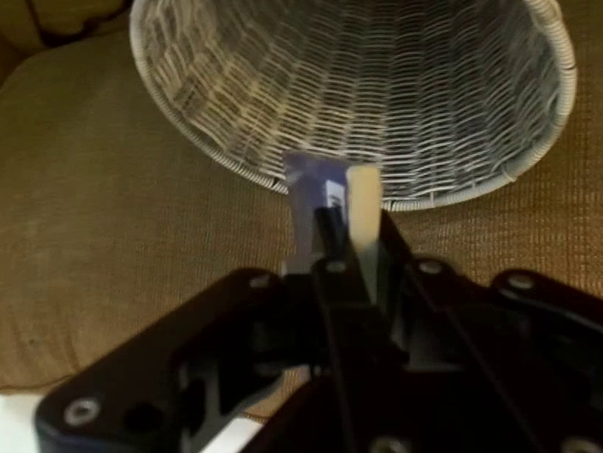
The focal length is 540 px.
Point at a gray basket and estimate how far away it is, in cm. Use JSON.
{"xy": [409, 79], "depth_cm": 49.2}
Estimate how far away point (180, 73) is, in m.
0.419
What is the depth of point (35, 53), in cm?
82.4
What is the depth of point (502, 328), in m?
0.098
